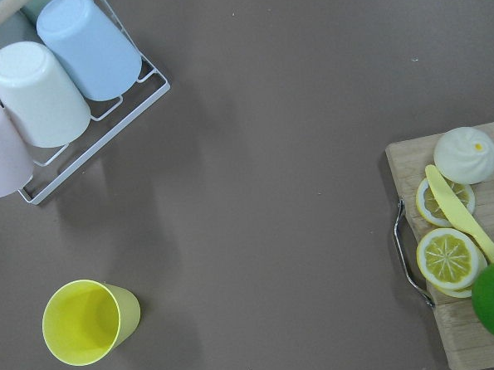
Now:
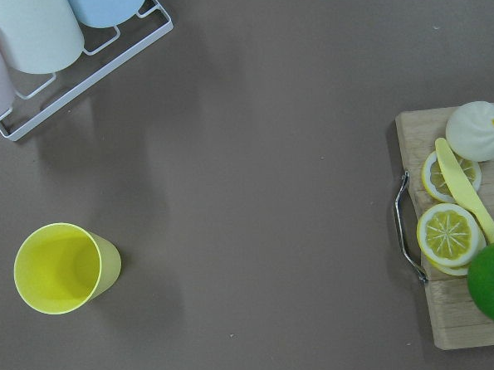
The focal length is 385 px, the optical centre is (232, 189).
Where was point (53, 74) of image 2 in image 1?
[66, 144]
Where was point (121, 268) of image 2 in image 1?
[141, 314]
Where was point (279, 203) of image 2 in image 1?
[283, 241]
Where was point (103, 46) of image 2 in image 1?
[109, 111]
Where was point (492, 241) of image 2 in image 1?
[493, 262]
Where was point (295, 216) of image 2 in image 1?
[300, 251]
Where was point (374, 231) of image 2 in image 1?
[377, 259]
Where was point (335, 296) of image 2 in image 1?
[345, 327]
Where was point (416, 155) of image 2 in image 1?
[408, 183]
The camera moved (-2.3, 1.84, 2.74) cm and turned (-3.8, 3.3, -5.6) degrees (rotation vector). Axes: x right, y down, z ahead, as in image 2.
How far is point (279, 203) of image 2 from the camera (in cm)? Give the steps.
In image 1: (283, 241)
Lens distortion: small
Corrected for the turn = (283, 241) rotated by (3.8, -3.3, 5.6) degrees = (256, 219)
Parallax in x = 256 - 279 = -23 px
Pixels from centre = 256 - 232 = 24 px
Depth = (focal length * move right - pixels from centre * move ahead) / parallax = (385 * (-2.3) - 24 * 2.74) / (-23) = (-885.5 - 65.76) / (-23) = -951.26 / (-23) = 41.4 cm
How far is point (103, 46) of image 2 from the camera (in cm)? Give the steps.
In image 1: (109, 111)
Lens distortion: small
Corrected for the turn = (109, 111) rotated by (3.8, -3.3, 5.6) degrees = (92, 69)
Parallax in y = 69 - 46 = 23 px
Pixels from centre = 69 - 189 = -120 px
Depth = (focal length * move down - pixels from centre * move ahead) / parallax = (385 * 1.84 - (-120) * 2.74) / 23 = (708.4 - (-328.8)) / 23 = 1037.2 / 23 = 45.1 cm
